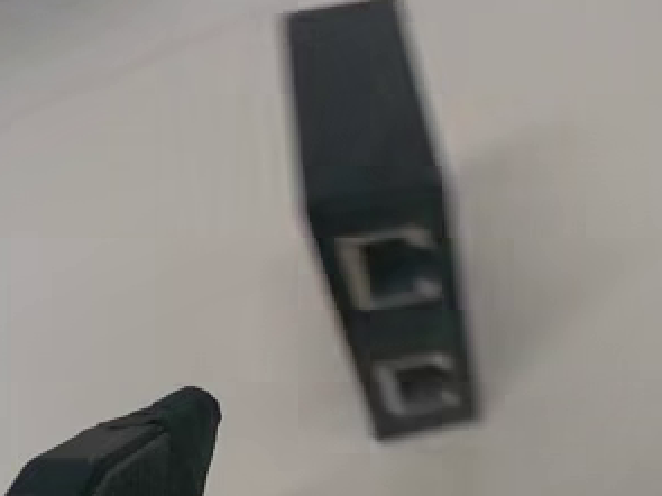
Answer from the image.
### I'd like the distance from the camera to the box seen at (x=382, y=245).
About 11.8cm

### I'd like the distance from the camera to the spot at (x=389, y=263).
About 12.0cm

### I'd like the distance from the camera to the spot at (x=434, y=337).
About 12.9cm

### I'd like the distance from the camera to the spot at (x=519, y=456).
About 13.7cm

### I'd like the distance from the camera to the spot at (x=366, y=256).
About 11.9cm

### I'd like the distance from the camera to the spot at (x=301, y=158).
About 12.0cm

